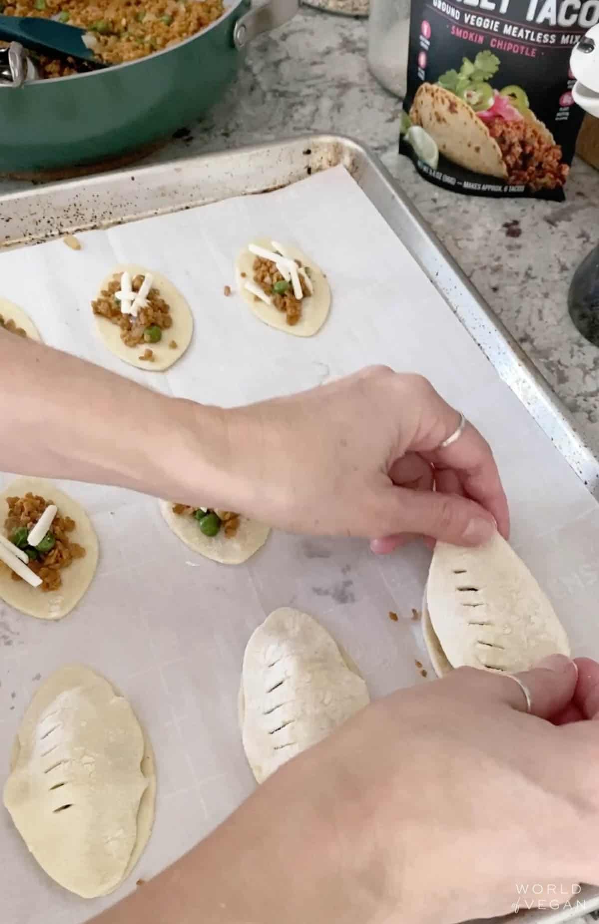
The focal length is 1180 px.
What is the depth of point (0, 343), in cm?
53.5
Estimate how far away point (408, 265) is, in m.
0.743
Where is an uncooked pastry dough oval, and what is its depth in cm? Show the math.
Pixel: (294, 689)
Edges: (262, 782), (312, 619)
Size in the image = sqrt((312 - 262)**2 + (782 - 619)**2) = 170 px
Physical size ~ 8.5 cm
Depth = focal length * physical size / size in the image = 1180 * 8.5 / 170 = 59.0 cm
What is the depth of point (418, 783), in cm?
44.9
